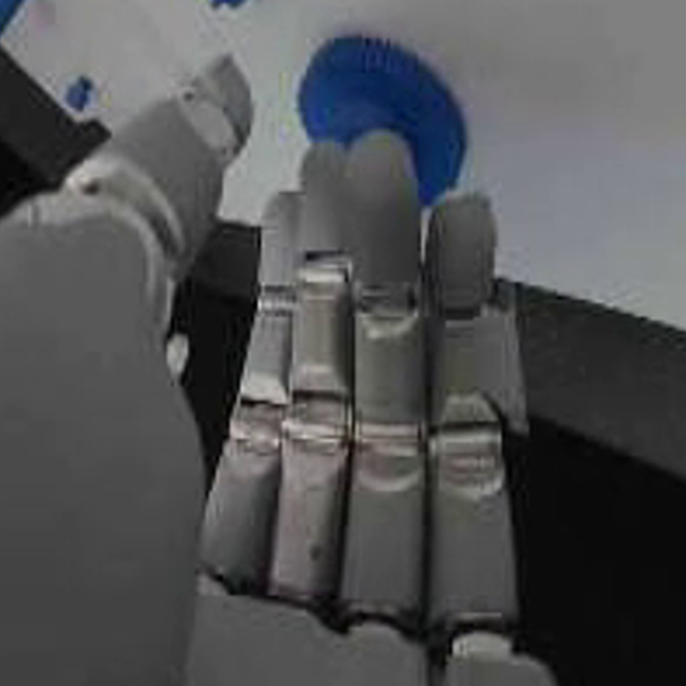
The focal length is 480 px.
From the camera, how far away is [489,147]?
15.8 centimetres

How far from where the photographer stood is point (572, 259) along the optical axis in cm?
18.1

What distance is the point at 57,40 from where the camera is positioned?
0.642 ft

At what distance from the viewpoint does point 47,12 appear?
0.18 meters

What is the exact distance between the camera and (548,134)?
0.14 m

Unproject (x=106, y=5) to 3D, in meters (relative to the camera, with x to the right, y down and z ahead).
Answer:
(-0.092, -0.116, 0.162)

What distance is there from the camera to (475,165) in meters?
0.17

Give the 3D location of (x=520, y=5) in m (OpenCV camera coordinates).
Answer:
(0.050, -0.066, 0.111)

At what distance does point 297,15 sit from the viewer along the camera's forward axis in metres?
0.15

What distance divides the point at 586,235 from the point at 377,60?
0.09 metres

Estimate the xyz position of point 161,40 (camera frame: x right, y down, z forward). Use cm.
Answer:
(-7.3, -10.7, 18.0)

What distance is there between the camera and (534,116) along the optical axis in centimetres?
13.8

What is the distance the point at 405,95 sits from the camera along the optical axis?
14.4 centimetres
